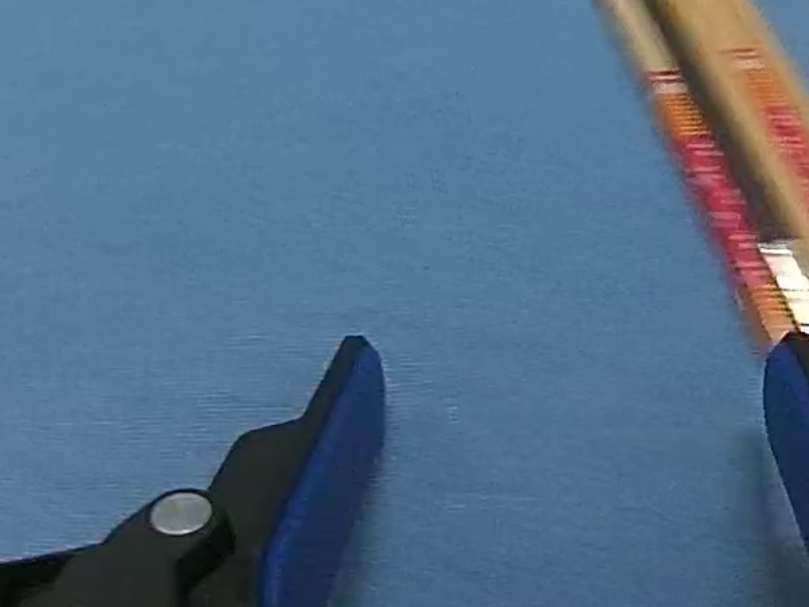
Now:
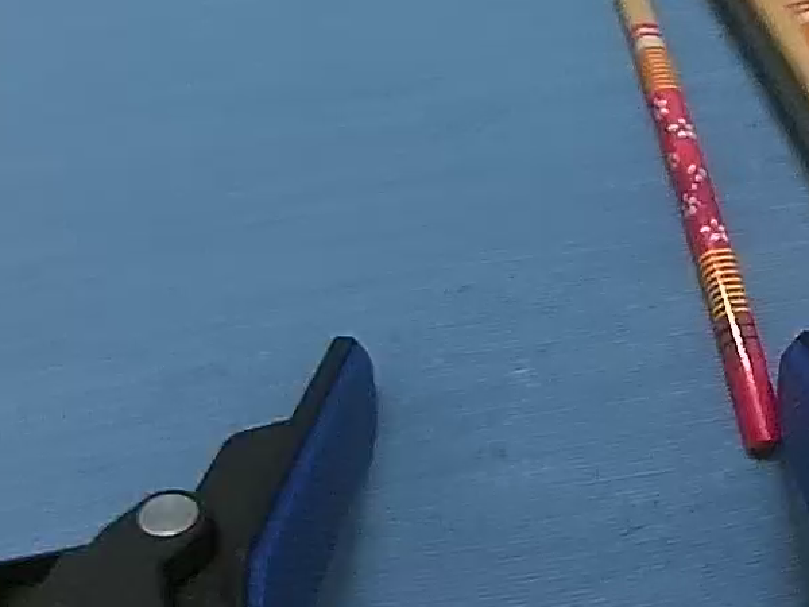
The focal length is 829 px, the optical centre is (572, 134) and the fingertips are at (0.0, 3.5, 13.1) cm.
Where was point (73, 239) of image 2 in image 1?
[47, 244]
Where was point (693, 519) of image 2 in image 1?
[662, 539]
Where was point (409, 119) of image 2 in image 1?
[375, 141]
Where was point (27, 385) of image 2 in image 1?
[5, 386]
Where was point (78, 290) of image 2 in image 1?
[54, 294]
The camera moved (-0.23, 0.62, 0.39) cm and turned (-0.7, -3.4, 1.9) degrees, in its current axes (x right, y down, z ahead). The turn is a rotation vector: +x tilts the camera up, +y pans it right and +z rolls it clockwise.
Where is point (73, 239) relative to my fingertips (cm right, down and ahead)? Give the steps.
Same point in image 1: (47, 244)
Lens distortion: too large to triangulate
Depth ≈ 13.5 cm
Right of the camera ≈ -9.4 cm
Down from the camera ≈ 2.0 cm
Offset = (right, down, depth) - fingertips = (-9.4, 2.0, 13.5) - (0.0, 3.5, 13.1) = (-9.4, -1.5, 0.4) cm
Would the fingertips close on that exact spot? no
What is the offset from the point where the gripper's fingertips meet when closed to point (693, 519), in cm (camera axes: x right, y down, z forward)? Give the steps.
Same point in image 1: (662, 539)
Lens distortion: too large to triangulate
Depth ≈ 11.2 cm
Right of the camera ≈ 1.8 cm
Down from the camera ≈ 5.7 cm
Offset = (right, down, depth) - fingertips = (1.8, 5.7, 11.2) - (0.0, 3.5, 13.1) = (1.8, 2.2, -1.9) cm
Would the fingertips close on that exact spot? maybe
